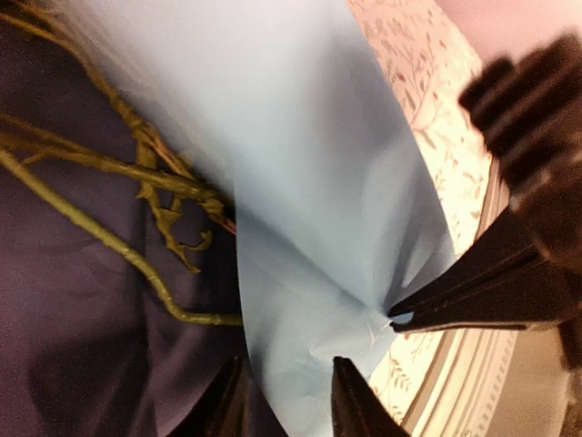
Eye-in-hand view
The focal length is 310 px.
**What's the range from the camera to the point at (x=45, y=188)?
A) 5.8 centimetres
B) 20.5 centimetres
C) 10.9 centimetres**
C

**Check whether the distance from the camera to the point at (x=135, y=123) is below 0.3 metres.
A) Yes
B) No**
A

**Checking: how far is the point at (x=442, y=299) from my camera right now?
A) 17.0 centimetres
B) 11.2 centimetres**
B

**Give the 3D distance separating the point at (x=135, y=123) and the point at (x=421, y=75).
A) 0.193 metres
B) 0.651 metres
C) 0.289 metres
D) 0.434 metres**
C

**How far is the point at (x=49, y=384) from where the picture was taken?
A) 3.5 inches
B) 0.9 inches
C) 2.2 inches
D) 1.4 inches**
A

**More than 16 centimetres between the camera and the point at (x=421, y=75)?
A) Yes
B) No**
A

